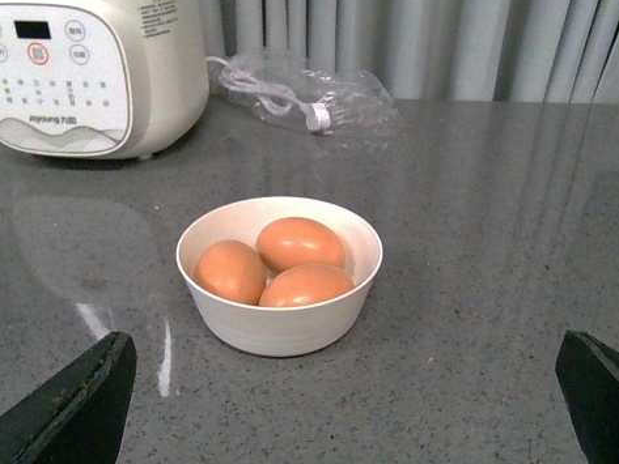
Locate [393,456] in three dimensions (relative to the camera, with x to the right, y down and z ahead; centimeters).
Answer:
(3.8, 10.2, 23.7)

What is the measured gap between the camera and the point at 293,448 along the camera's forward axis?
0.785ft

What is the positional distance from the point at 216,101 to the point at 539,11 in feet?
1.413

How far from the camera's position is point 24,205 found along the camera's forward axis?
43.6cm

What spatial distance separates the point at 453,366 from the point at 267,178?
0.879 feet

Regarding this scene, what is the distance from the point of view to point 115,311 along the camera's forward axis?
1.048 feet

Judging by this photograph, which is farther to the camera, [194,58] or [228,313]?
[194,58]

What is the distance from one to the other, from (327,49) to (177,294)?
0.456 metres

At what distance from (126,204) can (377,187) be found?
0.732 feet

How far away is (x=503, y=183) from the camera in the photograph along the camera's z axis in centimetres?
49.1

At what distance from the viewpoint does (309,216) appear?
0.347 metres

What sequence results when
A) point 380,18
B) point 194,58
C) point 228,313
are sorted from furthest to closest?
1. point 380,18
2. point 194,58
3. point 228,313

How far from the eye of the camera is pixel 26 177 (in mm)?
484

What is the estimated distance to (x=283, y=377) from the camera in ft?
0.909

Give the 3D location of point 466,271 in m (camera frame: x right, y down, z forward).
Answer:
(0.109, 0.027, 0.366)

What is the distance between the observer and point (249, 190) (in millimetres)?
469

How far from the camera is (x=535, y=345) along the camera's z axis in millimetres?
302

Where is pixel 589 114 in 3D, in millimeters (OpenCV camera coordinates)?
(359, -152, 675)

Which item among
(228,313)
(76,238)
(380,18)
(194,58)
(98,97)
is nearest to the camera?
(228,313)

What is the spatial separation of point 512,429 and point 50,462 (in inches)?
9.18

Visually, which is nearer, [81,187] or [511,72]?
[81,187]

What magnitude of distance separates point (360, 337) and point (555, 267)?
0.539ft

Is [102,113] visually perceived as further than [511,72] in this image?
No
